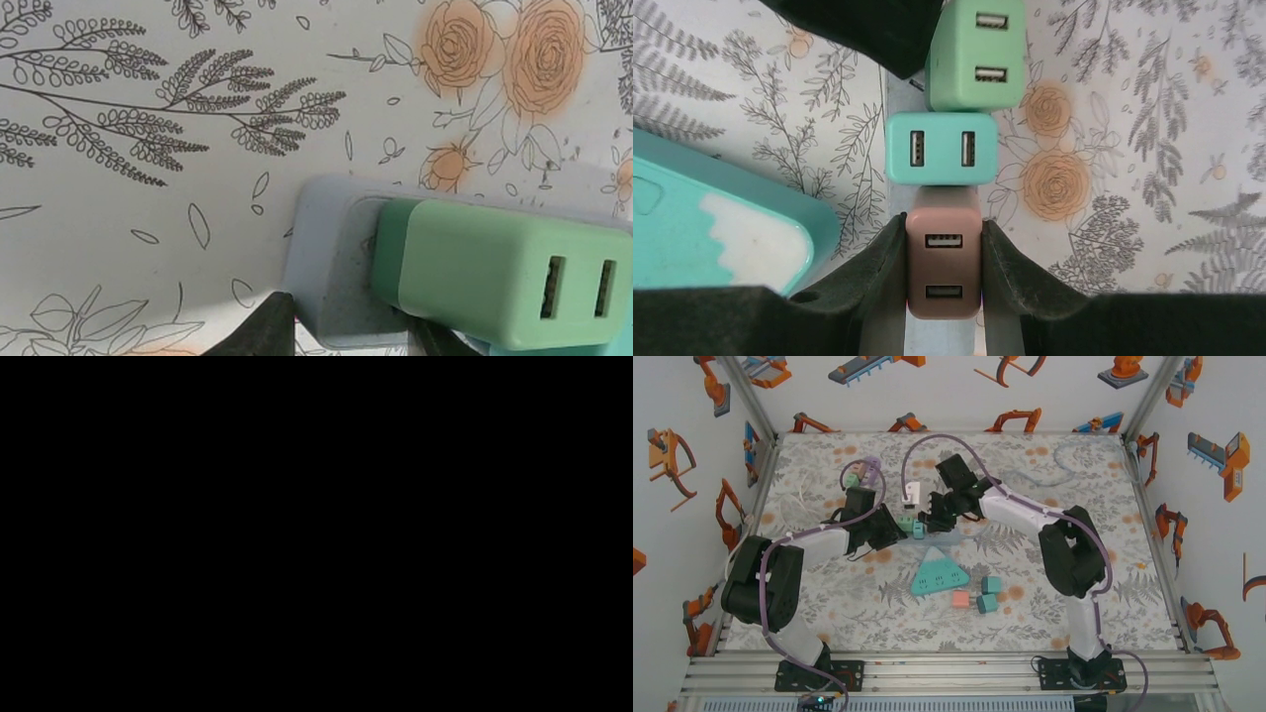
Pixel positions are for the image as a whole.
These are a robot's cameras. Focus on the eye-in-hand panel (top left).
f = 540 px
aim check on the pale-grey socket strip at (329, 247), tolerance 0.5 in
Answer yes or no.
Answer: no
